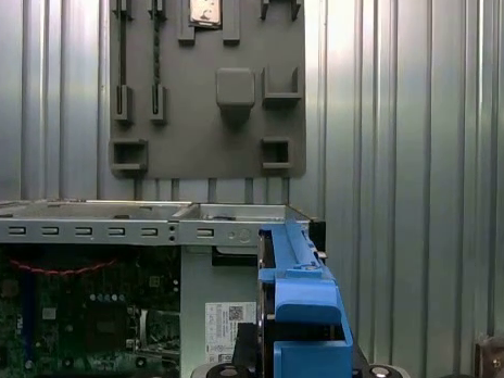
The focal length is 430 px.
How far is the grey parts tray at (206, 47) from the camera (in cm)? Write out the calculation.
Actual size: about 20.0 cm
Edge pixels: (111, 76), (304, 74)
Size in the image = sqrt((304 - 111)^2 + (76 - 74)^2) = 193 px
Depth = focal length * actual size / size in the image = 430 * 20.0 / 193 = 44.6 cm
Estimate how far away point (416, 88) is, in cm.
47.7
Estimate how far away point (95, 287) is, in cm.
43.8
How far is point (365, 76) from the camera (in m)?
0.473
